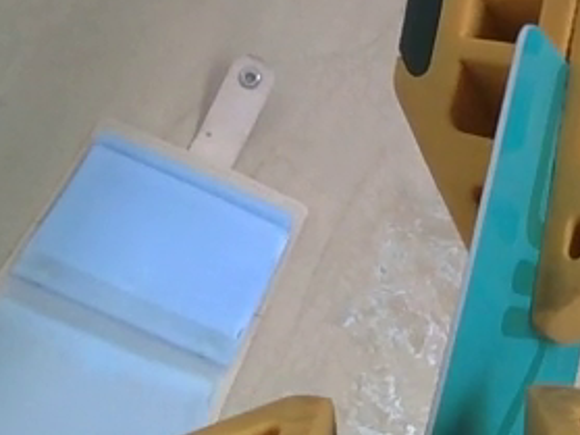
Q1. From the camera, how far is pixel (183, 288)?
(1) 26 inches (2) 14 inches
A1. (2)

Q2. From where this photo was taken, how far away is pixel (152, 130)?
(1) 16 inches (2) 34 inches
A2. (1)

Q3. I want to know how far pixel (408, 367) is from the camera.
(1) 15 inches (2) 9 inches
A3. (1)

